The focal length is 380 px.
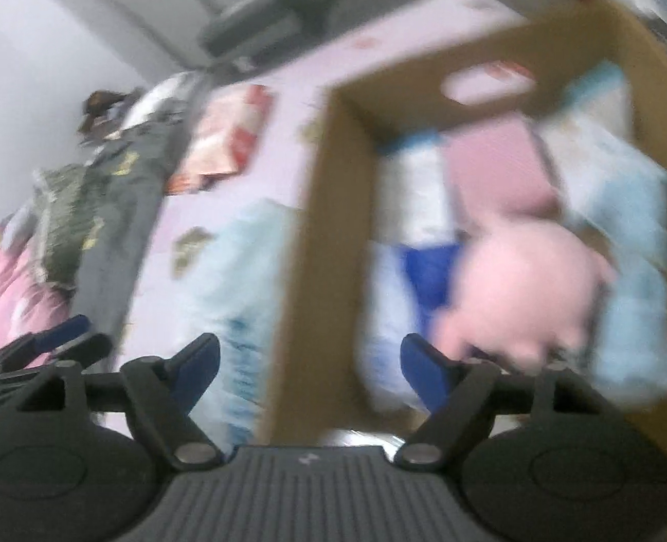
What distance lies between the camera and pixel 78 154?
2.402 metres

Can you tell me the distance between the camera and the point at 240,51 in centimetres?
179.4

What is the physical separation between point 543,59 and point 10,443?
1.283 feet

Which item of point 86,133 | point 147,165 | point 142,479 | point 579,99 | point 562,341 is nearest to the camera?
point 142,479

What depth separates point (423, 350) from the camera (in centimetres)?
11.5

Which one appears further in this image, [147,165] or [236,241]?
[147,165]

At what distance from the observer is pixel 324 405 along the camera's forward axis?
250mm

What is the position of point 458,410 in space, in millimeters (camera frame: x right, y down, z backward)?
(26, 29, -72)

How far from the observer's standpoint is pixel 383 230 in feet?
1.148

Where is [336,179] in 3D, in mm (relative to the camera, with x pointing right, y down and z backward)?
(3, -76, -311)

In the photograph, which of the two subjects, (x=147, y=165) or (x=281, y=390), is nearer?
(x=281, y=390)

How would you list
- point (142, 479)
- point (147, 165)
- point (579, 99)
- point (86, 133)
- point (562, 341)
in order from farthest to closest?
1. point (86, 133)
2. point (147, 165)
3. point (579, 99)
4. point (562, 341)
5. point (142, 479)

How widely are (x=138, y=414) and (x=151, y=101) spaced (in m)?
1.010

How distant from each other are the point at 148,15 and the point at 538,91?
2899mm

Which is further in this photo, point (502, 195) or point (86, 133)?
point (86, 133)

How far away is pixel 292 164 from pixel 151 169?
325mm

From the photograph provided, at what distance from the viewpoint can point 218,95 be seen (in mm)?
756

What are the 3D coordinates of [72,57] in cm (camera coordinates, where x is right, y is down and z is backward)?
(-194.3, -158.5, -205.2)

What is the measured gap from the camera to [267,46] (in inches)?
68.96

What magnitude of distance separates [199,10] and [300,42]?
1063 mm

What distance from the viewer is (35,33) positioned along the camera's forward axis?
1.778 m

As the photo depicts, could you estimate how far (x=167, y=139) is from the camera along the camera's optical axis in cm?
67.1

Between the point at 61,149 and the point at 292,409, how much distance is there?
3051 mm
